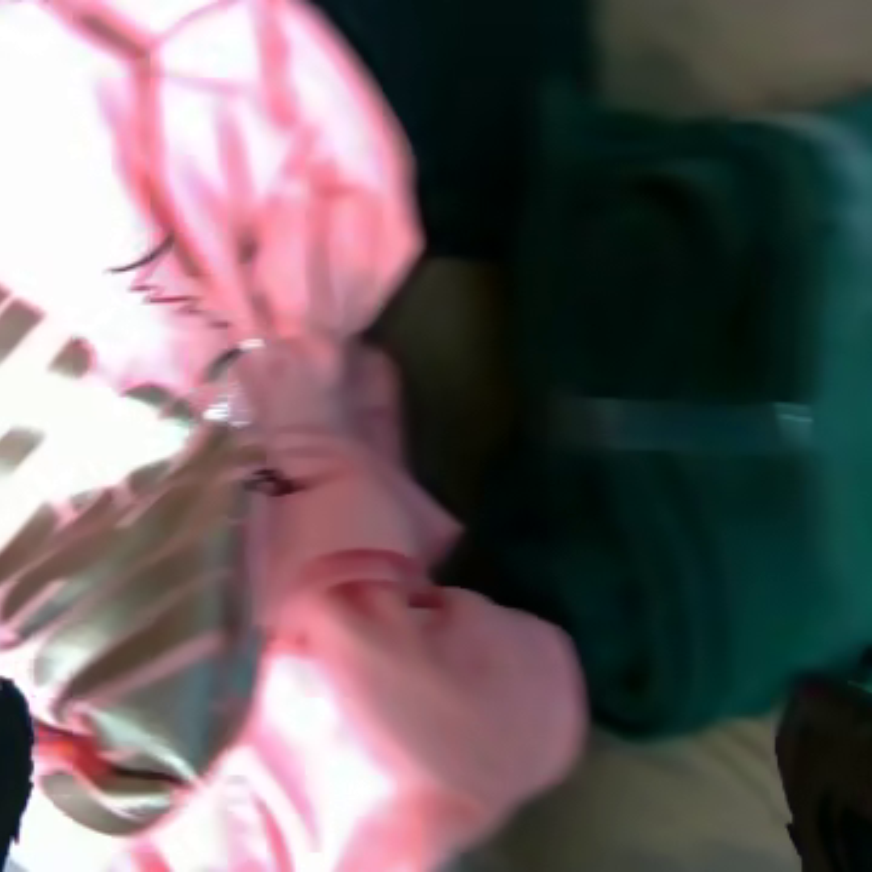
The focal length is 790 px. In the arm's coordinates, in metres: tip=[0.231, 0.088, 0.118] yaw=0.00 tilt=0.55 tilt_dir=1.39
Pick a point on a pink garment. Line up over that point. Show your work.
Pink garment: pixel (153, 238)
Where the gripper would land: (345, 626)
Offset right in the picture ~ -0.044 m
Offset up in the picture ~ 0.085 m
Picture right, in the arm's axes = (cos(yaw), sin(yaw)) = (cos(0.00), sin(0.00)) = (1.000, 0.000)
Picture up, in the arm's axes = (-sin(yaw), cos(yaw)) = (0.000, 1.000)
Move = offset right * picture right + offset up * picture up = -0.044 * (1.000, 0.000) + 0.085 * (0.000, 1.000) = (-0.044, 0.085) m
New position = tip + move = (0.231, 0.088) + (-0.044, 0.085) = (0.187, 0.173) m
Distance to move = sqrt((-0.044)**2 + 0.085**2) = 0.096 m
Lined up already (within 0.02 m)? 0.096 >= 0.02, so no
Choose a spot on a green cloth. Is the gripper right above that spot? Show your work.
Green cloth: pixel (730, 519)
Where the gripper would land: (345, 626)
Offset right in the picture ~ 0.093 m
Offset up in the picture ~ 0.022 m
Picture right, in the arm's axes = (cos(yaw), sin(yaw)) = (cos(0.00), sin(0.00)) = (1.000, 0.000)
Picture up, in the arm's axes = (-sin(yaw), cos(yaw)) = (0.000, 1.000)
Move = offset right * picture right + offset up * picture up = 0.093 * (1.000, 0.000) + 0.022 * (0.000, 1.000) = (0.093, 0.022) m
New position = tip + move = (0.231, 0.088) + (0.093, 0.022) = (0.324, 0.110) m
Distance to move = sqrt(0.093**2 + 0.022**2) = 0.096 m
Lined up (within 0.02 m)? 0.096 >= 0.02, so no
